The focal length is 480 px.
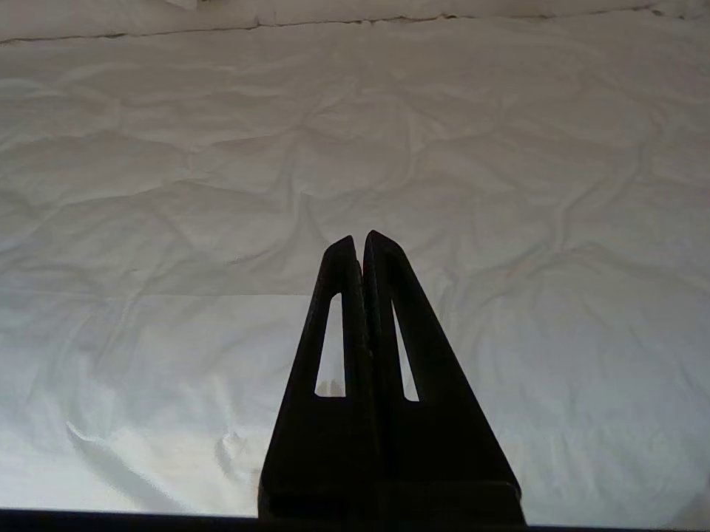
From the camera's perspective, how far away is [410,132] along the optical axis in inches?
27.37

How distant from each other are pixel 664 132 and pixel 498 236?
0.37 metres

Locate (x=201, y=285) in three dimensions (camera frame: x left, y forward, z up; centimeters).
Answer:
(14.6, 44.6, -1.9)

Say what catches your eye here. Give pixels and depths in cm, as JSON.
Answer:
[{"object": "wrinkled white duvet", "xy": [140, 222], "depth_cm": 51.9}]

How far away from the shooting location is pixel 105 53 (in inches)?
35.52

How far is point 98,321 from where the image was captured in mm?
414

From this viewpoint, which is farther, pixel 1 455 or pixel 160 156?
pixel 160 156

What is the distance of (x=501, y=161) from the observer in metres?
0.64

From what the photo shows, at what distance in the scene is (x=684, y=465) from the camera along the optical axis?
390mm

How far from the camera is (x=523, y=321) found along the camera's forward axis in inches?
17.13

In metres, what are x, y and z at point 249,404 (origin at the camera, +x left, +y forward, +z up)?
(0.084, 0.375, -0.110)

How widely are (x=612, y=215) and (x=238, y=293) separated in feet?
1.36

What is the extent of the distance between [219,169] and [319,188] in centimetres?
13.6

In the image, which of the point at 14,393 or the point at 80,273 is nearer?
the point at 14,393

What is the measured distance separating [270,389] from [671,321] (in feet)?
1.15

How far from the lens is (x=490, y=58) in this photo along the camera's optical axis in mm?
914

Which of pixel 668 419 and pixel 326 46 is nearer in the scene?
pixel 668 419

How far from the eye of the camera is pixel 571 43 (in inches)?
37.90
